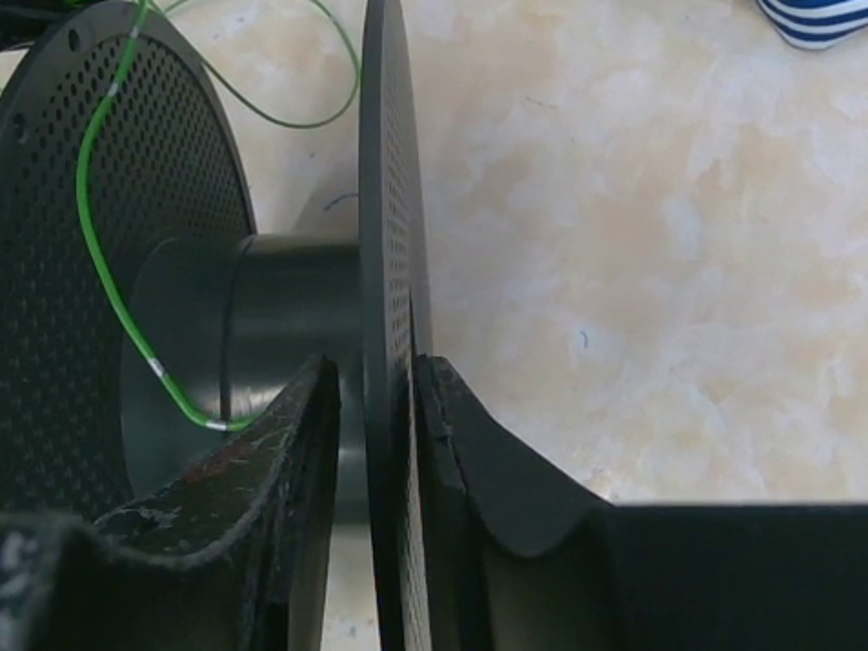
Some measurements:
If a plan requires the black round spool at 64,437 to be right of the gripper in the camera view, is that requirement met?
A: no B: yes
A

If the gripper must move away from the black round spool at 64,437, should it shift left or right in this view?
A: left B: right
B

